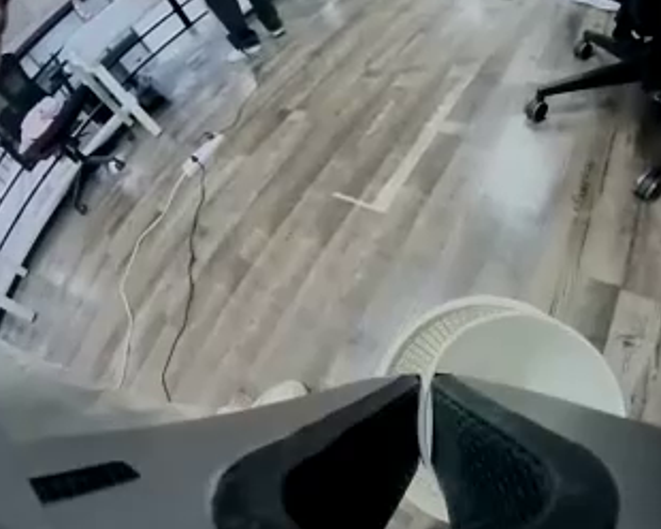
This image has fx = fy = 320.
the bin located at (429,333) compared to the surface at (295,54), nearer: the bin located at (429,333)
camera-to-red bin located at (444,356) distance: no red bin in this image
depth of the surface at (139,308): 118 centimeters
